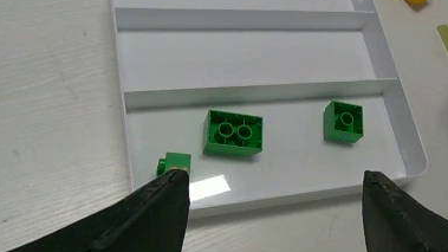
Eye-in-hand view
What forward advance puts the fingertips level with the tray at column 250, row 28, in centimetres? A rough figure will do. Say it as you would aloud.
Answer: Twenty-nine centimetres.
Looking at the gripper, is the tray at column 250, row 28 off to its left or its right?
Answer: Left.
